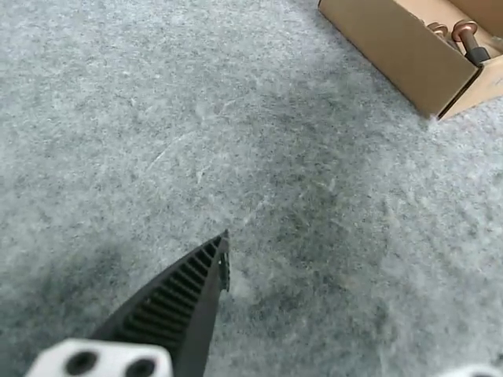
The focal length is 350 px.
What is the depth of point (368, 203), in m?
0.217
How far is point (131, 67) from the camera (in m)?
0.252
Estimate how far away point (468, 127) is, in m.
0.269
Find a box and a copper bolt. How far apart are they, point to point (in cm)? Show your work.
Box: at (434, 75), depth: about 25.1 cm
Copper bolt: at (465, 29), depth: about 31.4 cm
Difference in the image plane: about 8.6 cm
Depth difference = 31.4 - 25.1 = 6.3 cm
Straight-line distance = sqrt(difference in the image plane^2 + depth difference^2) = sqrt(8.6^2 + 6.3^2) = 10.7 cm
